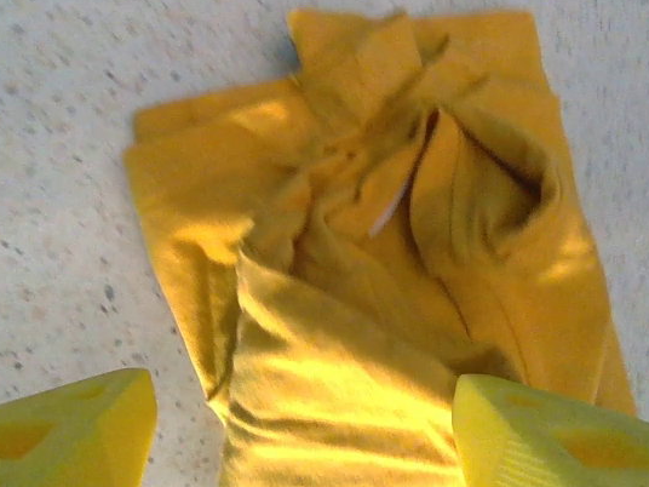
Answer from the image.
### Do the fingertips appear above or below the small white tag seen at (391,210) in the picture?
Below.

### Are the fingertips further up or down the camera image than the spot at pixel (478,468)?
Up.

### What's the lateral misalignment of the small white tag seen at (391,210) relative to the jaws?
0.034 metres to the right.

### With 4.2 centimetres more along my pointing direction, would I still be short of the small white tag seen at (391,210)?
yes

